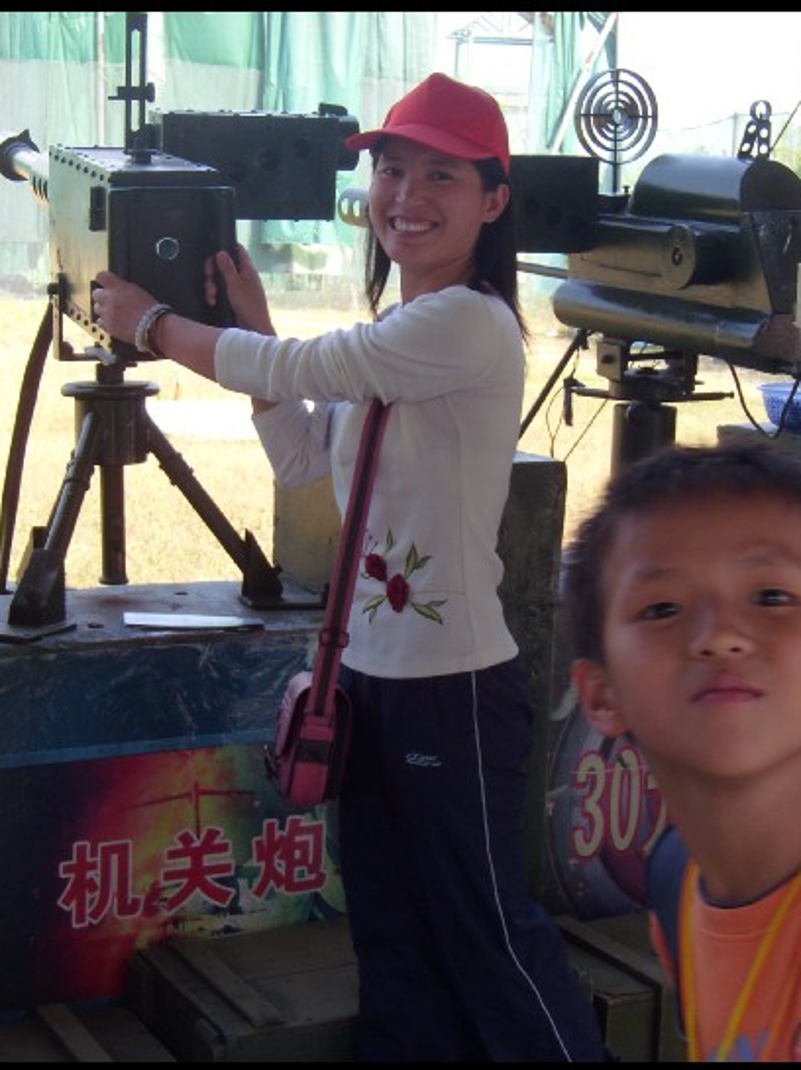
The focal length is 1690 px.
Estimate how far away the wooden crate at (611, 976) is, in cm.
323.7
